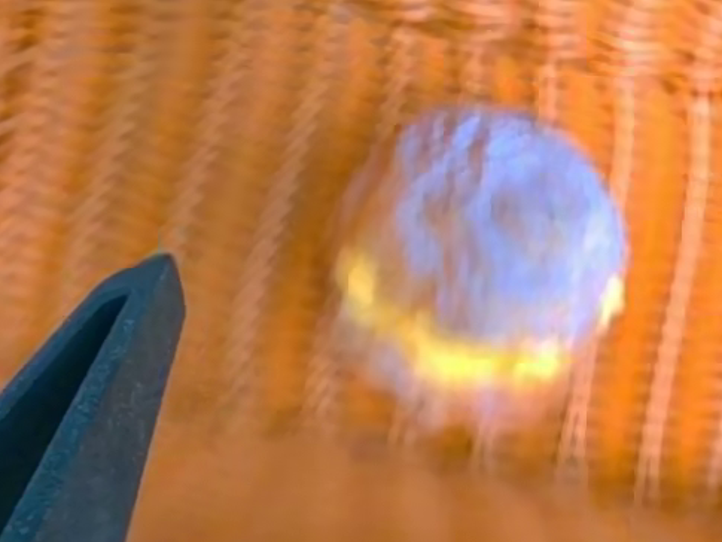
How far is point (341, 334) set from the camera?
0.272 meters

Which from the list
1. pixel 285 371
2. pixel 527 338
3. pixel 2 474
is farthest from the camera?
pixel 285 371

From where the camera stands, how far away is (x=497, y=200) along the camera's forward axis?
0.223 meters

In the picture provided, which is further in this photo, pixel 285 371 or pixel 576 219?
pixel 285 371

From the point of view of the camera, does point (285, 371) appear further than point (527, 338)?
Yes

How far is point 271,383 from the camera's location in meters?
0.271

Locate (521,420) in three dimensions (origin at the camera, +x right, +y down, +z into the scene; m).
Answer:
(0.046, 0.042, 0.267)

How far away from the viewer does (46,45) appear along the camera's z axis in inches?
11.05

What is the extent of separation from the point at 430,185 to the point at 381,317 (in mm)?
33

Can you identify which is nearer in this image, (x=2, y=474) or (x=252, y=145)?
(x=2, y=474)

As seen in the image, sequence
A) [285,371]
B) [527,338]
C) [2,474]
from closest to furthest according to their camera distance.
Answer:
1. [2,474]
2. [527,338]
3. [285,371]

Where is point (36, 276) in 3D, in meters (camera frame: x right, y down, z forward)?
(-0.088, 0.002, 0.275)

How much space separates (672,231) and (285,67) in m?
0.120

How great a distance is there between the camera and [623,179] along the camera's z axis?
0.905ft

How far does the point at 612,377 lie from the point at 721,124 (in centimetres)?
8.1

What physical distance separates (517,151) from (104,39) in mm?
126

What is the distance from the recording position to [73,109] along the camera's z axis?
0.918 ft

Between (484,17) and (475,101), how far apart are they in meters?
0.024

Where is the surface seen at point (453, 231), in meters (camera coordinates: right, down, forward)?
(0.022, -0.009, 0.223)

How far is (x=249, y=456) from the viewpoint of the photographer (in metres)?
0.252

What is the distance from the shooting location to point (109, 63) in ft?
0.923

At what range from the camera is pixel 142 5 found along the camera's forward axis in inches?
11.13

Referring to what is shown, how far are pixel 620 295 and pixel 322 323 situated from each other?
0.085 m
